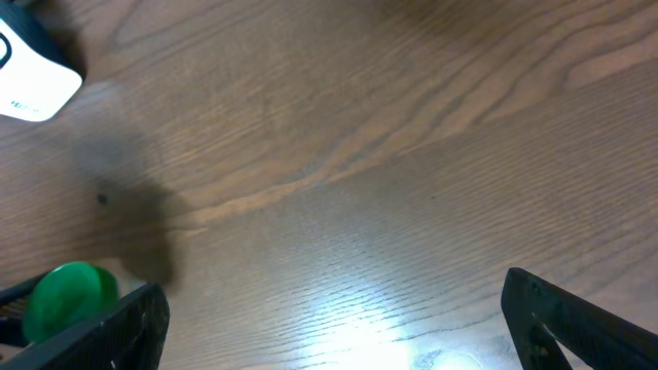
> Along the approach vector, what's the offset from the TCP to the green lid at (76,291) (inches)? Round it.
5 inches
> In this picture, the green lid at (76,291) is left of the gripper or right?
Left
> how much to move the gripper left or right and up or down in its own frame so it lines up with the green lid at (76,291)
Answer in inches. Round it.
8 inches to the left, 5 inches down
